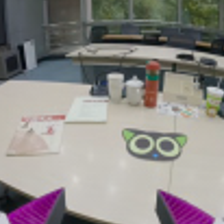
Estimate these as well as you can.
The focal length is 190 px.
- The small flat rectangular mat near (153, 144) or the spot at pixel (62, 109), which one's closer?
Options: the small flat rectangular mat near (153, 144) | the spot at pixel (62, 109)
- the small flat rectangular mat near (153, 144)
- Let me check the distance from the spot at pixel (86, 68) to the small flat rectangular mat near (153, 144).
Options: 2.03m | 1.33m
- 2.03m
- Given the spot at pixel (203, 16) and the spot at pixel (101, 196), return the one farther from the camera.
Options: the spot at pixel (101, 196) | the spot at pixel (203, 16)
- the spot at pixel (203, 16)
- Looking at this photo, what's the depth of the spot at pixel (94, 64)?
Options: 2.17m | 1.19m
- 2.17m
